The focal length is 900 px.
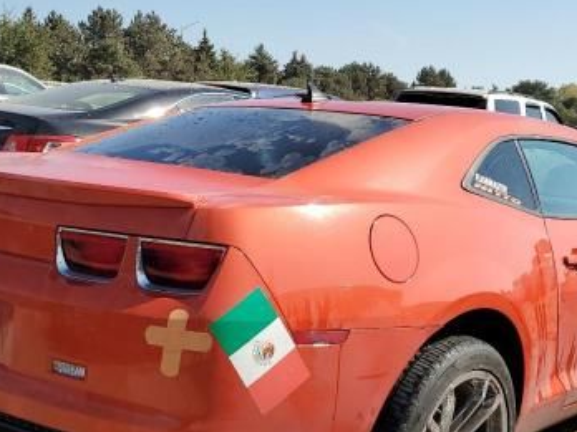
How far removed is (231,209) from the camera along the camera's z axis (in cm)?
228

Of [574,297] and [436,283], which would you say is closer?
[436,283]

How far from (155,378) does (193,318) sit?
185 mm

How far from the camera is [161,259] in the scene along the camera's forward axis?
7.43 ft

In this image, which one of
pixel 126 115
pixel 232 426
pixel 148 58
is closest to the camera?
pixel 232 426

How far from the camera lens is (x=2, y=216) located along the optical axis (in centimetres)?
253

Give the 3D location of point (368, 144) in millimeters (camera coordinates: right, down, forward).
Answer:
(263, -232, 2969)

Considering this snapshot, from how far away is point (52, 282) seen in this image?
2.37 meters

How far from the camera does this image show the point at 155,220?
2.29m

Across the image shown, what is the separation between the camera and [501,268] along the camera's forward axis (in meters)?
2.96

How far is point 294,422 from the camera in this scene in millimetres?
2296

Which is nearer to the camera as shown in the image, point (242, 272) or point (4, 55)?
point (242, 272)

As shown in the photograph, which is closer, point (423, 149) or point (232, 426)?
point (232, 426)

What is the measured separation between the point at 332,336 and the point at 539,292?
110 cm

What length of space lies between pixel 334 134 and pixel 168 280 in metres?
1.06

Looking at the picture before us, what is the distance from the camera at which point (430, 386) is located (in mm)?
2576

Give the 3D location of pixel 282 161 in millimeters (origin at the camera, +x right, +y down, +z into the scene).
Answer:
(-18, -172, 2859)

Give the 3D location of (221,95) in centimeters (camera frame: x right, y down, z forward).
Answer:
(-64, -114, 863)

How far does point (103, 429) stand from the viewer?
2234mm

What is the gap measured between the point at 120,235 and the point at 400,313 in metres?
0.81

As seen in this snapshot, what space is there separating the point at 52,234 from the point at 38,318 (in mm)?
231

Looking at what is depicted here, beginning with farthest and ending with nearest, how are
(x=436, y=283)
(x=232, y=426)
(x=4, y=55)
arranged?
(x=4, y=55) > (x=436, y=283) > (x=232, y=426)

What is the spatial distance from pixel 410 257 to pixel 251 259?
59 cm
